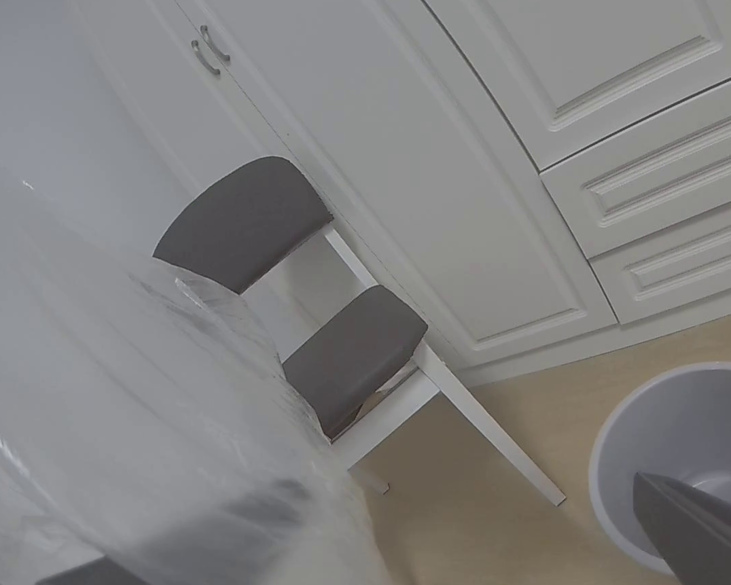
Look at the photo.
Operator: Is point (x=306, y=298) nearer to the camera than point (x=498, y=278), or the other way round?
Robot: point (x=498, y=278)
Operator: Is the camera more than 1.4 meters away from point (x=382, y=225)? Reply YES or NO.
Robot: NO
Operator: Please tell me the depth of point (x=551, y=526) as seen from the camera. [m]
Robot: 0.46
Operator: Depth of point (x=336, y=20) from the viewer? [m]
Robot: 0.53
Operator: distance from point (x=551, y=526) to point (x=336, y=20)? [m]
Robot: 0.94
